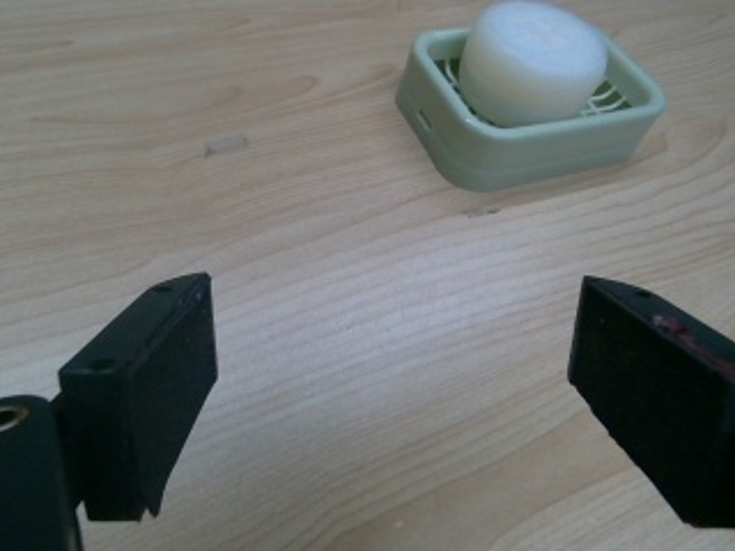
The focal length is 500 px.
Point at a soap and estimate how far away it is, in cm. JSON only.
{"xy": [534, 60], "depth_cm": 22.1}
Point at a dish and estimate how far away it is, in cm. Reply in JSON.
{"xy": [550, 150], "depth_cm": 23.6}
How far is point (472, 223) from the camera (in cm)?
23.2
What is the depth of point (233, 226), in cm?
21.3
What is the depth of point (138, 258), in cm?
19.9
